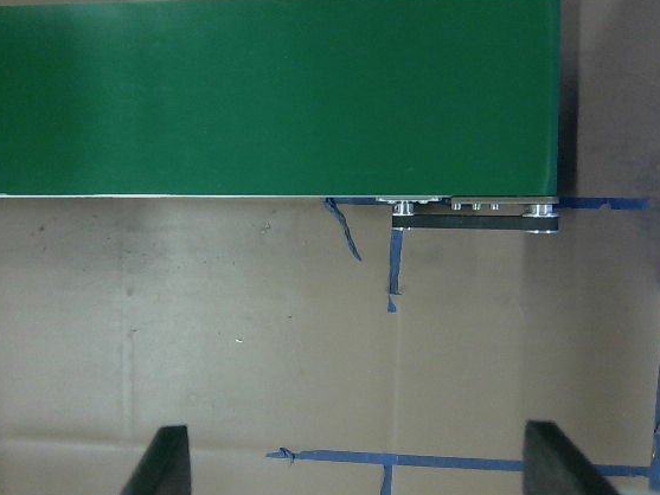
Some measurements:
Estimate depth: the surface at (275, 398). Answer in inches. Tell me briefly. The camera is separated from the surface at (275, 398) by 20.1 inches.
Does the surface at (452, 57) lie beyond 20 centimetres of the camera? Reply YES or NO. YES
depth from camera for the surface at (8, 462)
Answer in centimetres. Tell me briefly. From where the picture was taken, the surface at (8, 462) is about 52.9 centimetres away.
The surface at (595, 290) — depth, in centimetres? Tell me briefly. From where the picture was taken, the surface at (595, 290) is about 48.8 centimetres away.
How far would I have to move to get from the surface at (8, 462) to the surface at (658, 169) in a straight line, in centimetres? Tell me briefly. The 3D distance between the surface at (8, 462) and the surface at (658, 169) comes to 65.6 centimetres.
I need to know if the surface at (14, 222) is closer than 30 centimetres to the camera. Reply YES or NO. NO
